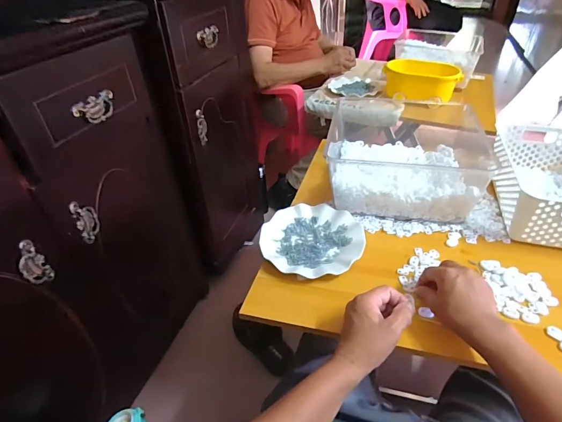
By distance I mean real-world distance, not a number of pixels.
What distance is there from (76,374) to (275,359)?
1.519 ft

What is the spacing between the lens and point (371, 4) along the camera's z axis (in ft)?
7.81

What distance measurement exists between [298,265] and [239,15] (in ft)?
2.54

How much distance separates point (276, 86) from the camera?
1.32 m

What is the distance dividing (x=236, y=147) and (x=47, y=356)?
0.70 meters

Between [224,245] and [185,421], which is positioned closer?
[185,421]

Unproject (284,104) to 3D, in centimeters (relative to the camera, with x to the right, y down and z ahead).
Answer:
(1.7, -42.5, 140.7)

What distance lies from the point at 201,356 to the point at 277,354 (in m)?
0.22

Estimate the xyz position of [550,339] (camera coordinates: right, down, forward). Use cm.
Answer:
(37.6, 18.0, 45.8)

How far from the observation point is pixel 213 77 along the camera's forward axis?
2.988 feet

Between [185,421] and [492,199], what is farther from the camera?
[185,421]

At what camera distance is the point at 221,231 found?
113.1cm

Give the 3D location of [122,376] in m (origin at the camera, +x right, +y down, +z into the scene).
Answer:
(-0.362, 0.384, 0.857)

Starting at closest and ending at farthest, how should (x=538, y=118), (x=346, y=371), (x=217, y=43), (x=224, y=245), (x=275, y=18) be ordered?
(x=346, y=371) < (x=217, y=43) < (x=224, y=245) < (x=275, y=18) < (x=538, y=118)

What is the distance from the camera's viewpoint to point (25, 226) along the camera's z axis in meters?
0.58

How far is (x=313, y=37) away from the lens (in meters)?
1.50

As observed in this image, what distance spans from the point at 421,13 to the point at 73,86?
232.7 centimetres

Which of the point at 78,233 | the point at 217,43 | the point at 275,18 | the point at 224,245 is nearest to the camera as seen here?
the point at 78,233

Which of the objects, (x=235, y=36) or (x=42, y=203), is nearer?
(x=42, y=203)

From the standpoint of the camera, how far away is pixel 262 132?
155.3 cm

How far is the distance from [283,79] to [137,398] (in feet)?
3.64

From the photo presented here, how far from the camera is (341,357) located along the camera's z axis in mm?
411

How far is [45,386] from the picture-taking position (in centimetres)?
71.6
